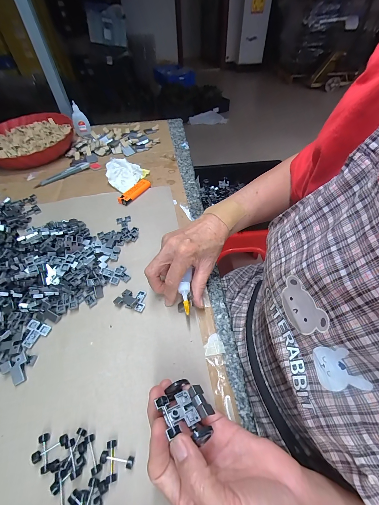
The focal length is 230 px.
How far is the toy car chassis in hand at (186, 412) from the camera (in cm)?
19.7
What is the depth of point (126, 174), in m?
0.508
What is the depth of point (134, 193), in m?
0.472
